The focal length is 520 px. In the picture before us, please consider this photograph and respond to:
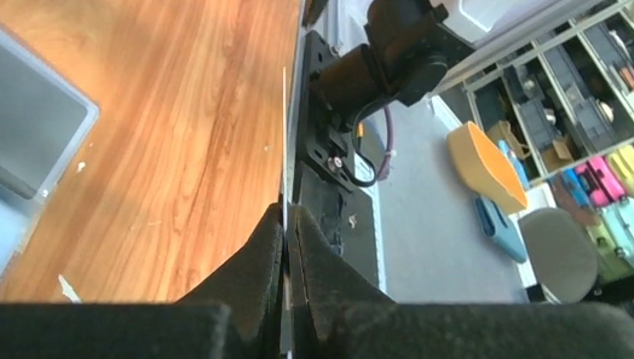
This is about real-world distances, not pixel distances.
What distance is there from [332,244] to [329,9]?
1.220 feet

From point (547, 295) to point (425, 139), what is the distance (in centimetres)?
28.8

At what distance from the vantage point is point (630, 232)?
3666 millimetres

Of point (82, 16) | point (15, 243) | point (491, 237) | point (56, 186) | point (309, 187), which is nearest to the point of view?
point (15, 243)

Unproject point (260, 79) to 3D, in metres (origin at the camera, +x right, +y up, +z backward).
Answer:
(-0.048, 0.086, -0.440)

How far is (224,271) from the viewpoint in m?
0.093

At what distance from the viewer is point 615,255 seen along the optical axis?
12.245 ft

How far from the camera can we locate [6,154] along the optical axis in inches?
8.14

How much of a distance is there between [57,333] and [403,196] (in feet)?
1.802

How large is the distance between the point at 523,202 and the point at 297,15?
495 mm

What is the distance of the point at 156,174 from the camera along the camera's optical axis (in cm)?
29.5

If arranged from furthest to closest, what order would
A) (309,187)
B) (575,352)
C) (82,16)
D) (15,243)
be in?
(309,187) → (82,16) → (15,243) → (575,352)

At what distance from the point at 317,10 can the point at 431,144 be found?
569 millimetres

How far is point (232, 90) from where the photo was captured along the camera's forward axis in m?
0.397

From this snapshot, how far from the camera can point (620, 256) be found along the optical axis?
3737 millimetres

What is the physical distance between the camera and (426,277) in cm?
52.5

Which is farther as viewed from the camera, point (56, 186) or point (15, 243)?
point (56, 186)

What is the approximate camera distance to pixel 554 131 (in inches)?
176.76

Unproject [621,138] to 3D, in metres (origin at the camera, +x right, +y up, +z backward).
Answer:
(2.352, 0.323, -4.121)

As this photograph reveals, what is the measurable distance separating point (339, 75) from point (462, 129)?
1.191 ft

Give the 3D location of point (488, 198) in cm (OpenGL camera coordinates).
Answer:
(25.3, -2.8, -79.2)

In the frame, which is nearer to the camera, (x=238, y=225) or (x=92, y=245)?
(x=92, y=245)

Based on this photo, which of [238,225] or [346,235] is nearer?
[238,225]
